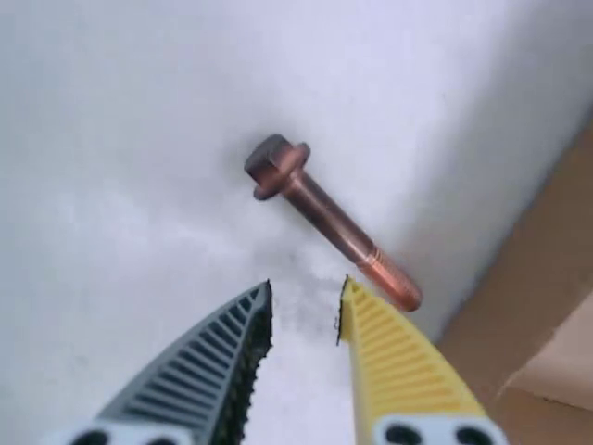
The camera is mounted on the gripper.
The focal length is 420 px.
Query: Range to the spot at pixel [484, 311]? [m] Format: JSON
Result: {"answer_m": 0.132}
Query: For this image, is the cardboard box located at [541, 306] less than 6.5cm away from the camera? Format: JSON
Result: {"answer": false}
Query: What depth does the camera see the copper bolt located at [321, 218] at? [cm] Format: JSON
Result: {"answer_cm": 11.9}
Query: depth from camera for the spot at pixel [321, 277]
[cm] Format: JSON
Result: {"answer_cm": 13.6}
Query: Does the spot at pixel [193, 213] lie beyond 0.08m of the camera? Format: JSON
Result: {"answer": true}
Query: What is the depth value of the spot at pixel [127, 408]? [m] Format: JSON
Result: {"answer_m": 0.083}
